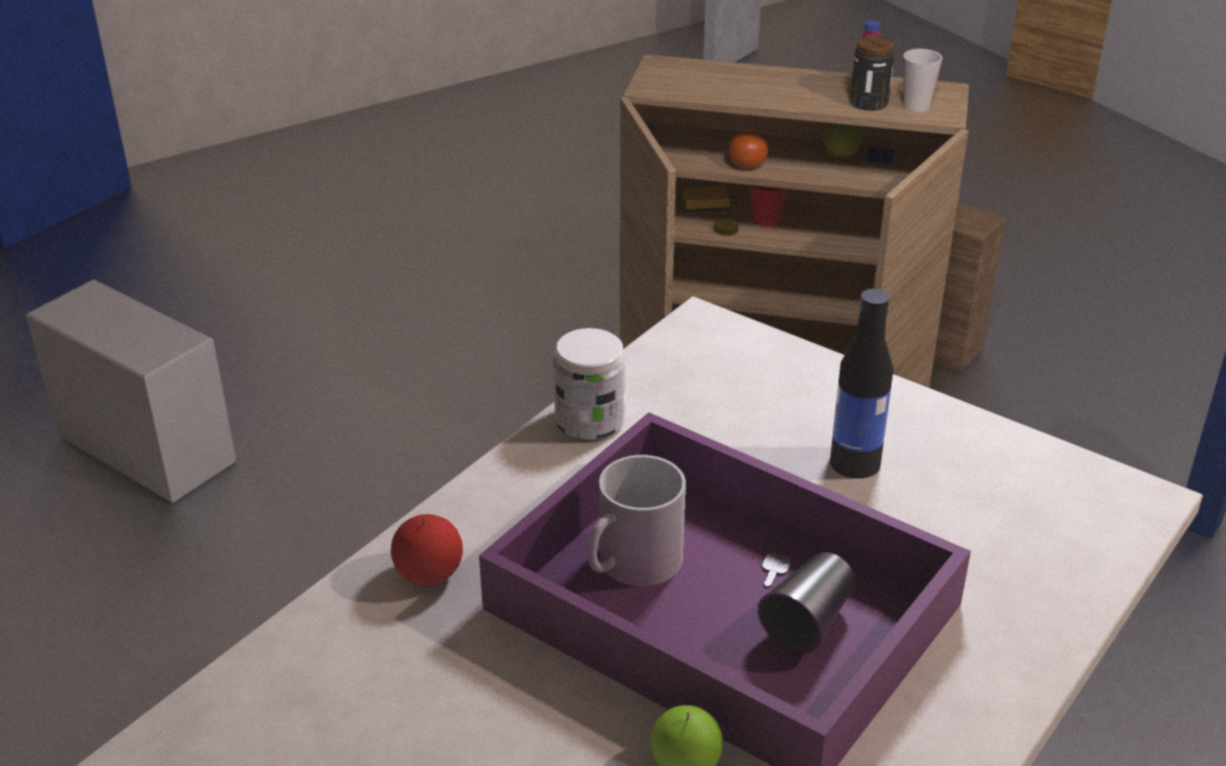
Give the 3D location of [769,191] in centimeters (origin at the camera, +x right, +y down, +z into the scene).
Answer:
(31.6, -38.7, 301.4)

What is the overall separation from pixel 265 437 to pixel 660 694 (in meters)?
1.991

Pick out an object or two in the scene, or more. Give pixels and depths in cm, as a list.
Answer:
- cup (815, 594): 147.3 cm
- jar (589, 384): 173.2 cm

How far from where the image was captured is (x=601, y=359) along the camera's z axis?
5.677ft

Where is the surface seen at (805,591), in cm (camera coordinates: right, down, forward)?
(19.0, 20.5, 147.2)

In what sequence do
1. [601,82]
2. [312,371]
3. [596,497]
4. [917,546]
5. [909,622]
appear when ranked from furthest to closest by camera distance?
1. [601,82]
2. [312,371]
3. [596,497]
4. [917,546]
5. [909,622]

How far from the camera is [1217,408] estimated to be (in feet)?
9.303

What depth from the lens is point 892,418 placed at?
1822 millimetres

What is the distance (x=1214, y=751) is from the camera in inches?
100.16

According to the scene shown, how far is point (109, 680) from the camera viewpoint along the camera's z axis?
2676mm

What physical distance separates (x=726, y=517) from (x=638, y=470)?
135mm

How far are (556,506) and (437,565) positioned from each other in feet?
0.460

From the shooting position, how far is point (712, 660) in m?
1.493

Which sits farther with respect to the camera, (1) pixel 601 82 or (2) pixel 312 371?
(1) pixel 601 82

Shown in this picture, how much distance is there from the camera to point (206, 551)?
116.31 inches

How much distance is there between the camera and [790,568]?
1.602m

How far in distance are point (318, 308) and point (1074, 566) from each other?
7.959 ft

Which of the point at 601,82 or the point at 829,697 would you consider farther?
the point at 601,82
